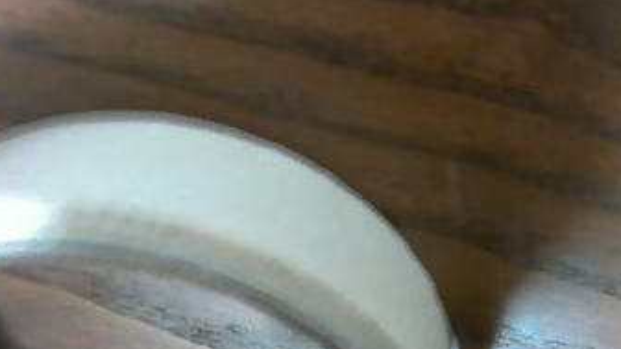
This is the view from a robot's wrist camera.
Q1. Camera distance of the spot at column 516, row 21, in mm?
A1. 73 mm

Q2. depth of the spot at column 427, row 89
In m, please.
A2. 0.08 m

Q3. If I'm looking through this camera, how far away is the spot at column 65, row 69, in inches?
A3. 3 in

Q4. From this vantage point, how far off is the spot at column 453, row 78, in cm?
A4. 8 cm

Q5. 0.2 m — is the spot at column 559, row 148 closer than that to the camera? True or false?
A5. true

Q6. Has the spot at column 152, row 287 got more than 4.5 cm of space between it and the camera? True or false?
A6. true

